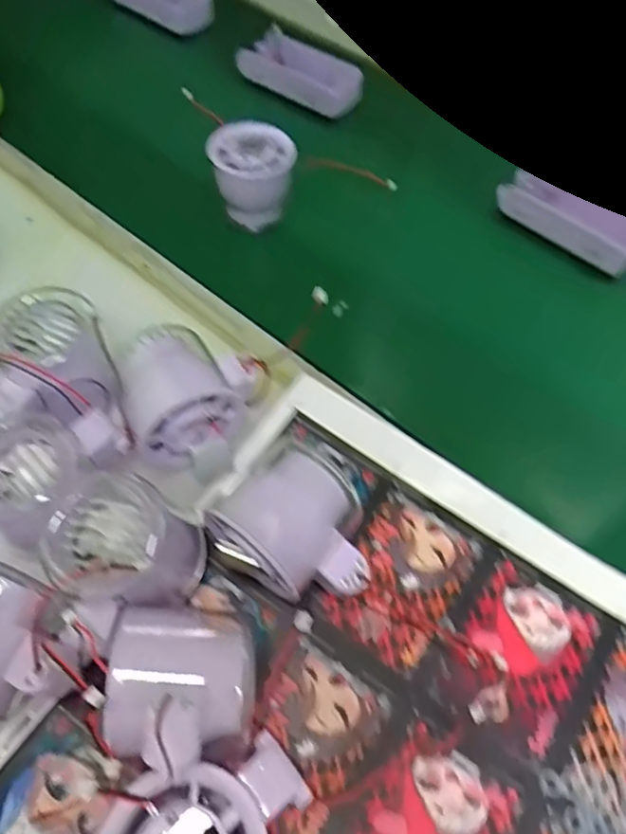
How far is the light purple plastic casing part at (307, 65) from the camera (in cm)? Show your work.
Edge pixels: (240, 48), (354, 107)
Real size ~ 11.5 cm
Apparent size = sqrt((354 - 240)**2 + (107 - 48)**2) = 128 px
Focal length ~ 610 px
Depth = focal length * real size / apparent size = 610 * 11.5 / 128 = 54.8 cm
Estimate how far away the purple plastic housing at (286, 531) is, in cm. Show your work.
Edge pixels: (247, 475), (362, 591)
Real size ~ 7.9 cm
Apparent size = sqrt((362 - 247)**2 + (591 - 475)**2) = 163 px
Depth = focal length * real size / apparent size = 610 * 7.9 / 163 = 29.6 cm
